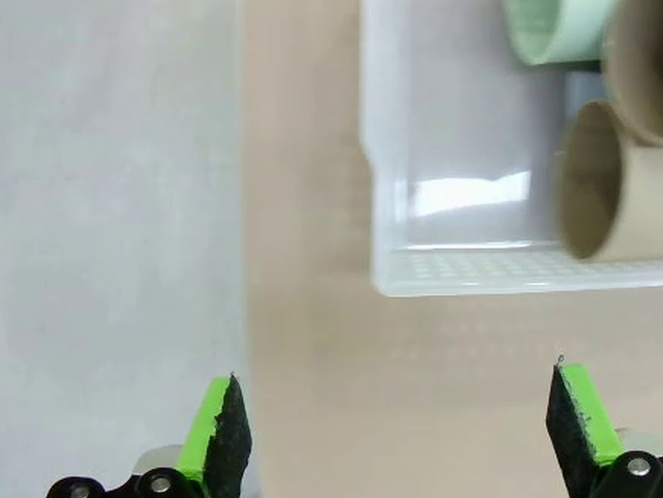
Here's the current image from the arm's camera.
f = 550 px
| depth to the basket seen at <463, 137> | 12.4 inches |
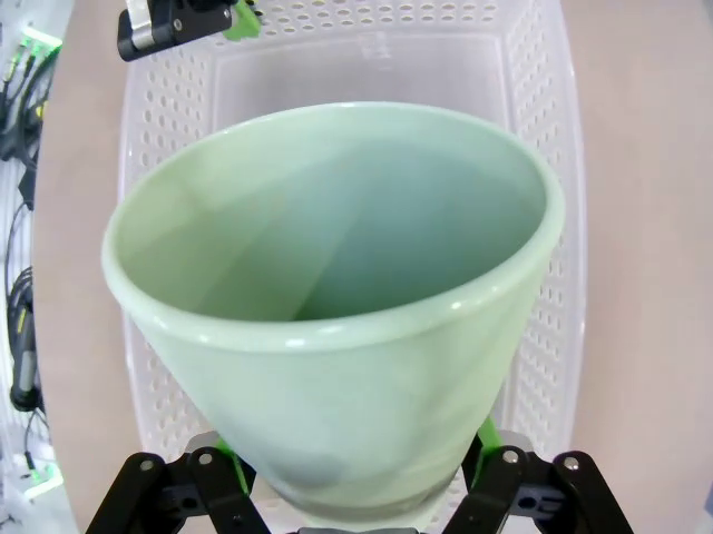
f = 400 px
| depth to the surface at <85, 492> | 11.6 inches |
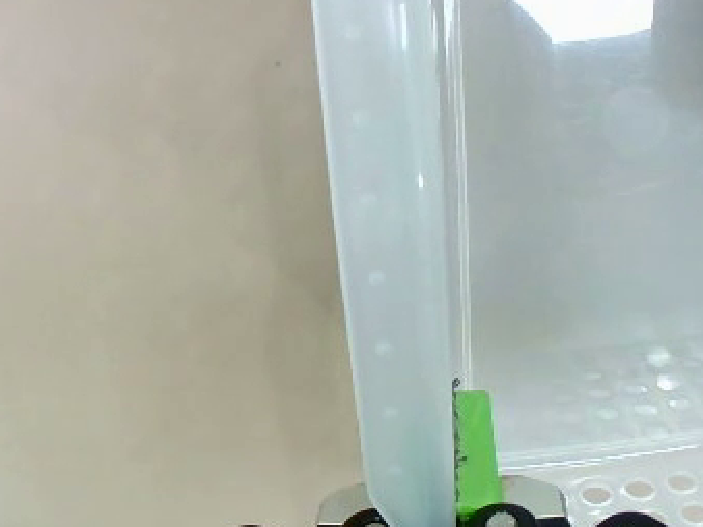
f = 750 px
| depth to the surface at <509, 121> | 6.6 inches |
